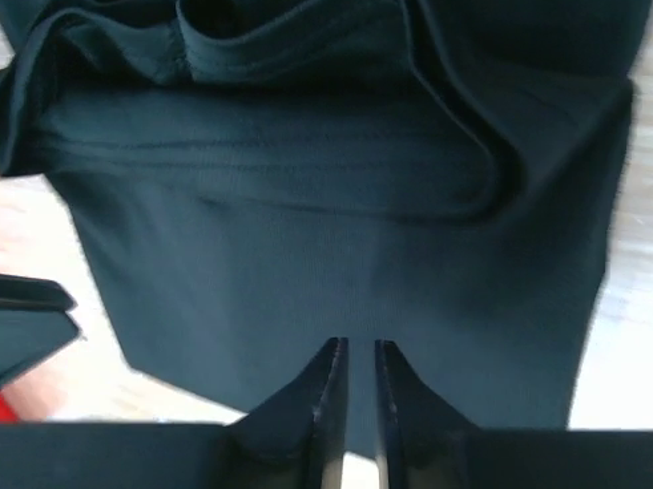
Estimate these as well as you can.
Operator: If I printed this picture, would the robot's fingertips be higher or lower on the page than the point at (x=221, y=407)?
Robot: higher
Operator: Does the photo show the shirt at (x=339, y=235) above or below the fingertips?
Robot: above
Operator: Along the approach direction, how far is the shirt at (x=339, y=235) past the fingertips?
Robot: 3.9 cm
